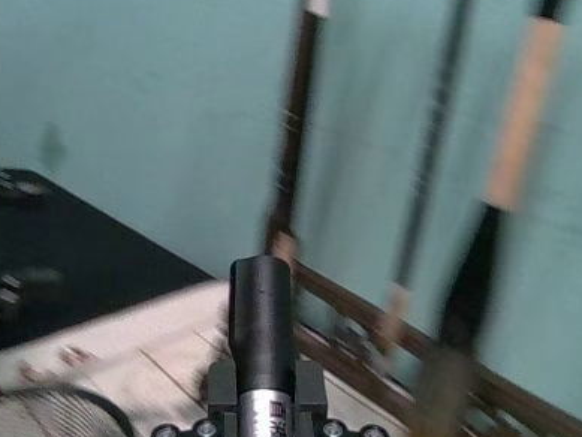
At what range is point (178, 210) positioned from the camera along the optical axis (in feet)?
2.031

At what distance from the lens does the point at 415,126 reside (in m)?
0.439

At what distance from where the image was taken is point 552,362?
412mm

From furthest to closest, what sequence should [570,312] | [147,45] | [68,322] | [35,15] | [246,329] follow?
[35,15] > [147,45] > [68,322] > [570,312] > [246,329]

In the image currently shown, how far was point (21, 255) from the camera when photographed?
0.567 metres

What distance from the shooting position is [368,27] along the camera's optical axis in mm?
445

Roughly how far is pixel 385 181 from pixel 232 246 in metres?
0.183

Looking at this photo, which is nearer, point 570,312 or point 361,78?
point 570,312

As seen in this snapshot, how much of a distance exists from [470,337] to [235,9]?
13.81 inches

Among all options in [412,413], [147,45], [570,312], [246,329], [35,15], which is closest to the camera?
[246,329]

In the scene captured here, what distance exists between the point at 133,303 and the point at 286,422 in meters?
0.387

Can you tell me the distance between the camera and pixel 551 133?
384mm

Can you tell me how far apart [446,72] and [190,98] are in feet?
0.923

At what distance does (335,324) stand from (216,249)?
9.15 inches

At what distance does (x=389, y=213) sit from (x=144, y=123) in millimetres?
299

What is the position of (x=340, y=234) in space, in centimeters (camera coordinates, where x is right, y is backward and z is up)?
(4.0, -50.1, -1.3)

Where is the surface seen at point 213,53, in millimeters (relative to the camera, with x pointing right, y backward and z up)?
(-73, -544, 156)

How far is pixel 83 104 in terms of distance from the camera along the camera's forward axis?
686 mm

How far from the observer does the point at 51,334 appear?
45.6 cm

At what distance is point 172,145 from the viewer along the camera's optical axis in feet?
1.987

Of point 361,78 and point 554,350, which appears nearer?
point 554,350

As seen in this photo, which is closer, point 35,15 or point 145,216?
point 145,216

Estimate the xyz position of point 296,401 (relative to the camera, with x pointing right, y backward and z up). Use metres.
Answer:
(0.001, -0.155, -0.047)
